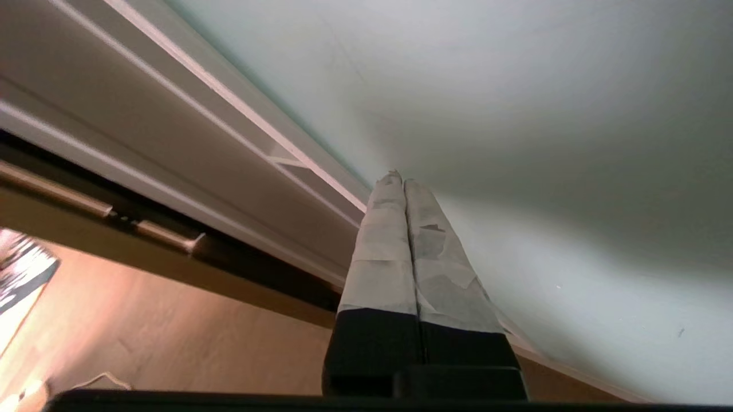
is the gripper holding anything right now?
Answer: no, its fingers look closed together with nothing clearly held between them.
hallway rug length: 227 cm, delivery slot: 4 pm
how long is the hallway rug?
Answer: the hallway rug is 227 cm long.
what depth is the point at (192,206) at
Measure in cm. Format: JSON
Answer: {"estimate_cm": 52.3}
Judging by depth only, is the point at (69,85) nearer to the viewer than the point at (212,117)? Format: JSON
Answer: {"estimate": true}
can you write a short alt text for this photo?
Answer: a gripper with taped fingertips points towards a pale wall with white trim, with a wooden floor below.
Is the camera more than 20 cm away from the spot at (172,126)? Format: JSON
Answer: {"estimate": true}
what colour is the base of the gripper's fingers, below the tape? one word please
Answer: black
